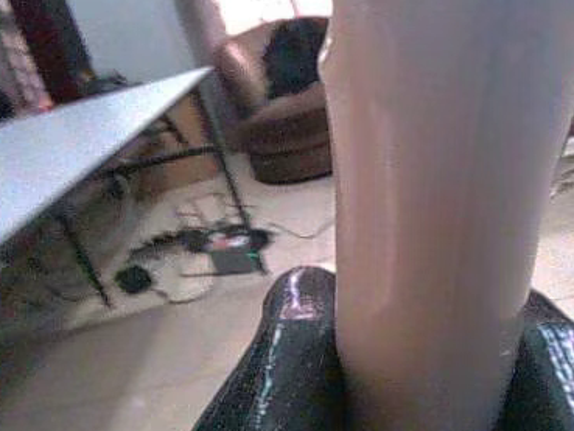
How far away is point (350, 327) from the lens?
6.5cm

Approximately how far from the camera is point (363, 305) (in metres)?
0.063

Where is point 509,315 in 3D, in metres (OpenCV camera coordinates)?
(0.023, 0.010, 0.062)

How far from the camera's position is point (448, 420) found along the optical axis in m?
0.064

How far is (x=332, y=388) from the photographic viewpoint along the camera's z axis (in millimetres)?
64

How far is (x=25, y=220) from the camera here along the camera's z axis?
0.866 meters

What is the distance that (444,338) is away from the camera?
0.193ft

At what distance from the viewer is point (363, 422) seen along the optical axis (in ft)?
0.224

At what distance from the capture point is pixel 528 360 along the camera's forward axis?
70 millimetres

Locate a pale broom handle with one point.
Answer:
[458,136]

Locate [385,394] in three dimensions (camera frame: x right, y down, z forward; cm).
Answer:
(1.0, 1.9, 6.4)
